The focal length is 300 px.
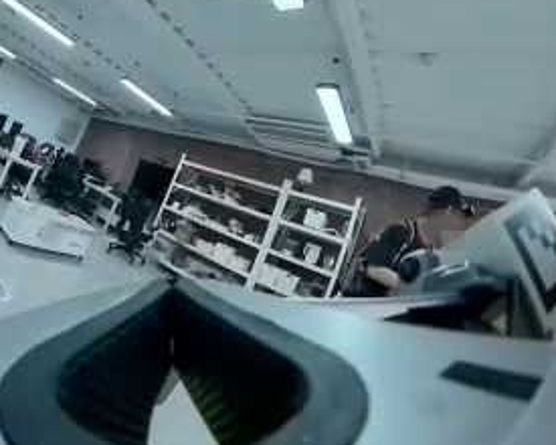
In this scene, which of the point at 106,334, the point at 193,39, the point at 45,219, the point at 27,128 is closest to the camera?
the point at 106,334

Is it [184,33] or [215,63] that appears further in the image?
[215,63]

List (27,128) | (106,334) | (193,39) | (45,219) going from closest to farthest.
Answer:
(106,334), (45,219), (193,39), (27,128)

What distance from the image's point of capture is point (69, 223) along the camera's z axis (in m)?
2.870

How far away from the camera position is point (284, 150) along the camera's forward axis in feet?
15.858

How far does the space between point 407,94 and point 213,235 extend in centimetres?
323.9

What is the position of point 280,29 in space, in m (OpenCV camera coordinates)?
(0.123, -1.745, 2.542)

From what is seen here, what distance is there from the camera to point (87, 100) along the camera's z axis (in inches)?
152.85

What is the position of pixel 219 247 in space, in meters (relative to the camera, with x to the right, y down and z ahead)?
(-0.853, 0.395, 4.691)

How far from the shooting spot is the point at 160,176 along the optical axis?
4.486 metres

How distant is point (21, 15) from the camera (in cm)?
260.6

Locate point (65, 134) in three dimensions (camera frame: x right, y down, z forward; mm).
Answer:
(-3242, -1252, 3840)

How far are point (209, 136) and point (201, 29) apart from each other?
6.927ft

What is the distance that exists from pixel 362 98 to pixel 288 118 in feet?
5.708

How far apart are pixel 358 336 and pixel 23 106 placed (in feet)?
17.022

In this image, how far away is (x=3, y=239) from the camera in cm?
236.4

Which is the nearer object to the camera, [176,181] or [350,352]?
[350,352]

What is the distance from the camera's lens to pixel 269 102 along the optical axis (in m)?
4.176

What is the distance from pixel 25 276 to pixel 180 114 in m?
3.397

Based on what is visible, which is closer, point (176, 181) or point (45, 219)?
point (45, 219)

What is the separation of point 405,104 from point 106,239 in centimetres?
453.3

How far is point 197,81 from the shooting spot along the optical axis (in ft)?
12.976

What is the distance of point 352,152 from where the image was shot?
14.729ft
